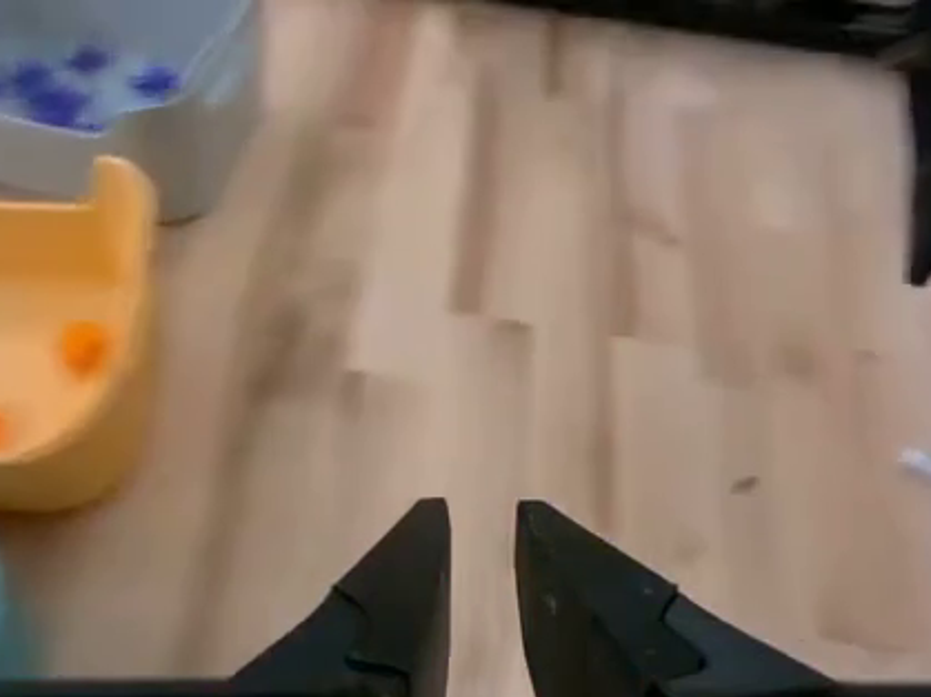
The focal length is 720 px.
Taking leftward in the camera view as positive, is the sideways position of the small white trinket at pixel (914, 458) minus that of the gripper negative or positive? negative
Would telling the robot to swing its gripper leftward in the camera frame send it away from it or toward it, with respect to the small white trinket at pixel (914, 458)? away from it
